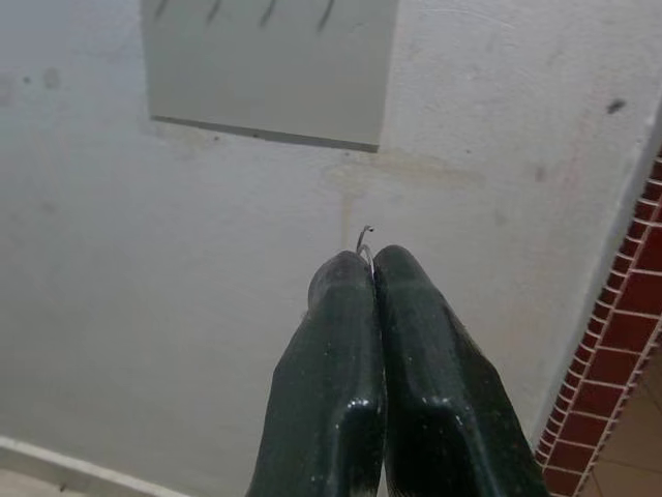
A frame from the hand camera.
Seen from the camera, the spot at column 605, row 222 lies further off than the spot at column 342, row 289 by about 39.8 centimeters.
Depth comparison of the spot at column 44, row 443 and the spot at column 448, row 148: the farther is the spot at column 44, row 443.
The spot at column 522, row 100 is at a depth of 44.3 centimeters.
The camera is separated from the spot at column 495, row 163 by 47.4 centimeters.
From the look of it, the spot at column 416, row 41 is 44.5 centimeters from the camera.
A string stretched from the spot at column 522, row 100 to the spot at column 342, row 289 would measure 45.0 centimeters.
Measured in 3D, the distance from the spot at column 605, row 222 to the spot at column 44, row 443 is 113.7 centimeters.
